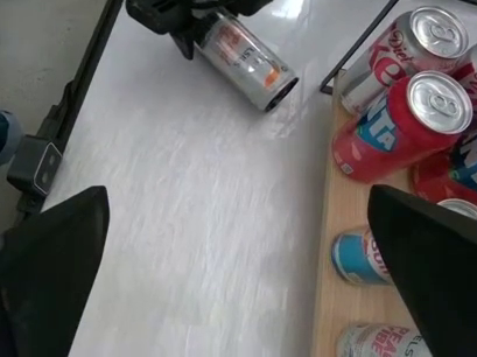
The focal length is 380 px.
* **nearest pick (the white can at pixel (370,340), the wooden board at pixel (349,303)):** white can
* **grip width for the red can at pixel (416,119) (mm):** 61
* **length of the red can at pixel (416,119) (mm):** 121
